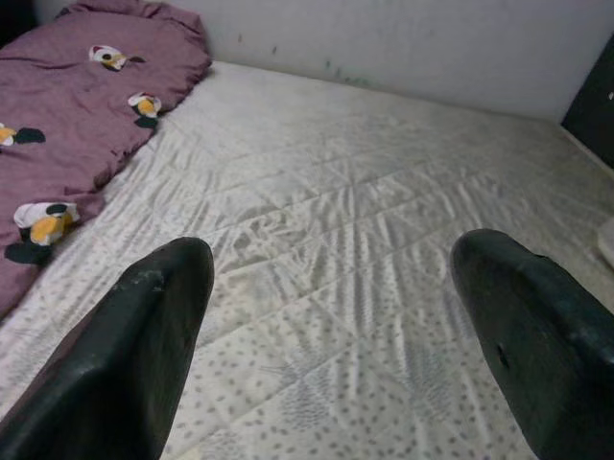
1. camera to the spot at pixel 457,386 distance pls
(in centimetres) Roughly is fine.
49 cm
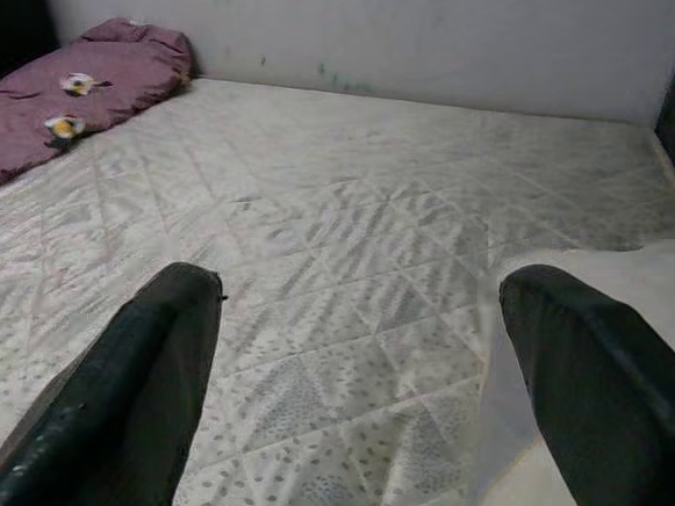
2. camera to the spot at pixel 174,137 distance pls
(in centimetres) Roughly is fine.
109 cm
